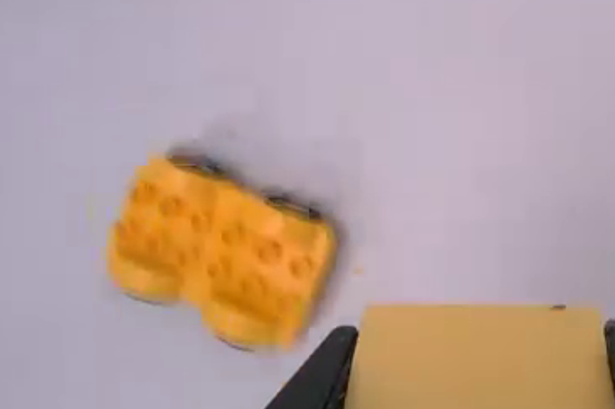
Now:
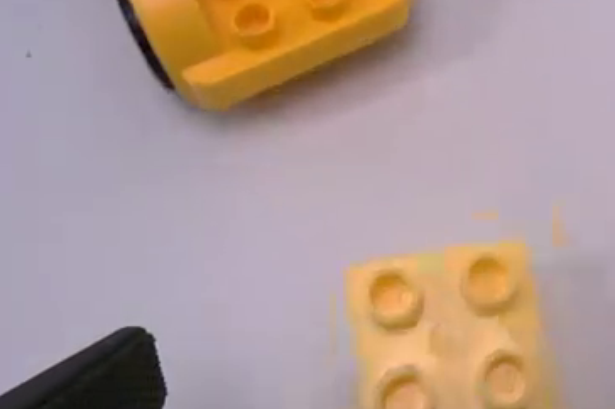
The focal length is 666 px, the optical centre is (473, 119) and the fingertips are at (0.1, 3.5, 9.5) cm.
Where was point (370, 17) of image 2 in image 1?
[322, 264]
